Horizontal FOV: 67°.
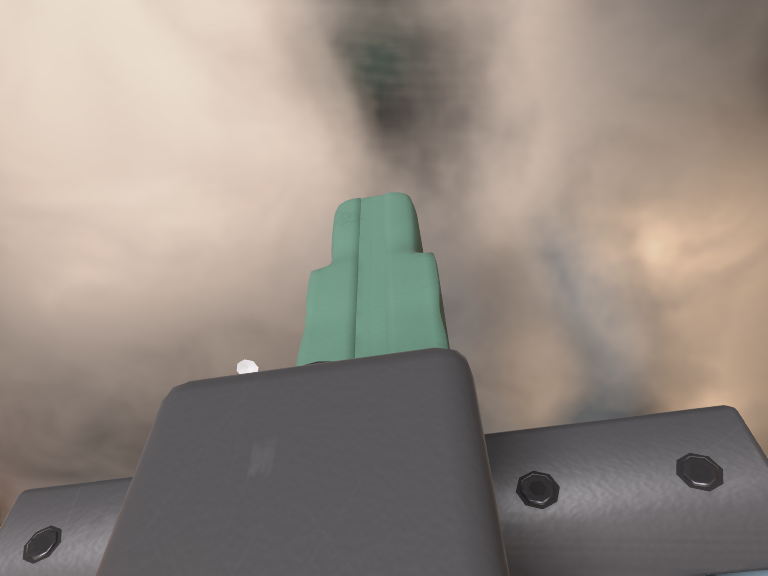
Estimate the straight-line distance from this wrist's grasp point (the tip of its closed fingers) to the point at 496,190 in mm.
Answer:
60

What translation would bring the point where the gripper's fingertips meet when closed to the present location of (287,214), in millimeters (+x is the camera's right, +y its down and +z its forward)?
(-33, -13, 46)

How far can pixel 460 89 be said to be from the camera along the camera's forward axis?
0.177 metres

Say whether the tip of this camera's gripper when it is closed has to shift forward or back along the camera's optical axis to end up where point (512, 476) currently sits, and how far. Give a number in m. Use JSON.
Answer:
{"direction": "back", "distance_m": 0.090}

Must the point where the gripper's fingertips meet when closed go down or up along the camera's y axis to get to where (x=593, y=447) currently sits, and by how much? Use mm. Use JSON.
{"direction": "down", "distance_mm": 32}

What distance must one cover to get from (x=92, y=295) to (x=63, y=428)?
0.088 meters

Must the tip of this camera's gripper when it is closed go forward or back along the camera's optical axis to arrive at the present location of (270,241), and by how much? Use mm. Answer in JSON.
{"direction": "forward", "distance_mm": 53}

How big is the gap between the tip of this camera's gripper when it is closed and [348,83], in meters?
0.053

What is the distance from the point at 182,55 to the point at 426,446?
0.526 ft

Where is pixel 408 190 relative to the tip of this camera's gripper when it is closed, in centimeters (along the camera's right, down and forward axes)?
(0.9, -2.0, 4.1)

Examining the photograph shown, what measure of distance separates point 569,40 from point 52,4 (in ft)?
0.481

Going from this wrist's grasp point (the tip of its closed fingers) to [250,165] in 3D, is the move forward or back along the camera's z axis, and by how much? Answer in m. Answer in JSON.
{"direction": "forward", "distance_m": 0.034}

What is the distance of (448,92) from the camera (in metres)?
0.178

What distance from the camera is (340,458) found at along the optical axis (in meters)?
0.048

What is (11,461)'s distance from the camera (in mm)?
289

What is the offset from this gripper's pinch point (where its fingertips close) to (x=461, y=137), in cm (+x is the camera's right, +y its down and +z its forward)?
(2.5, -3.5, 2.9)

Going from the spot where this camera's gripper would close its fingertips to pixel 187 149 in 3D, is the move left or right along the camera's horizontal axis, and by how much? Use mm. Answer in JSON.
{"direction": "left", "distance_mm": 63}

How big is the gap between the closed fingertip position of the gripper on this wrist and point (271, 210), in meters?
0.061

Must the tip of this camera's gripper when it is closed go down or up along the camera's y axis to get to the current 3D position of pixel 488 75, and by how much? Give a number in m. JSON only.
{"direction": "up", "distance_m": 0.051}

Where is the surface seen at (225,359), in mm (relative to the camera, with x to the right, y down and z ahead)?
(-67, 30, 247)
